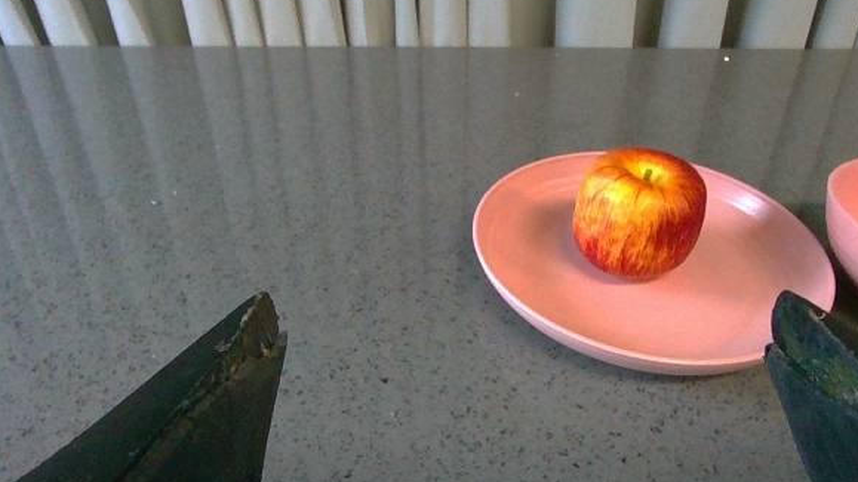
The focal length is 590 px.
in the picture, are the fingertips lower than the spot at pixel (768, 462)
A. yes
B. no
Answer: B. no
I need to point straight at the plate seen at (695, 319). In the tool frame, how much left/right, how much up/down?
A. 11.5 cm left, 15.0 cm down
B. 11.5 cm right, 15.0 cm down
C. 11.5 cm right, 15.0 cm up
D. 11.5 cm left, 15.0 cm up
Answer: B. 11.5 cm right, 15.0 cm down
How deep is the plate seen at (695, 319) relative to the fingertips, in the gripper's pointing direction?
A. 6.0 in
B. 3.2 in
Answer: A. 6.0 in
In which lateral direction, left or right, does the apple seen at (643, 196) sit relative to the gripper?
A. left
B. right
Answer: B. right
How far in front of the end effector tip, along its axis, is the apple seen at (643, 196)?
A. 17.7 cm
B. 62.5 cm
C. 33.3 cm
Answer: A. 17.7 cm
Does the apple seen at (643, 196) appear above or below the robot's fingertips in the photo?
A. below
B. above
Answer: B. above
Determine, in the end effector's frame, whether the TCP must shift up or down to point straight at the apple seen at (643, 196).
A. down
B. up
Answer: A. down
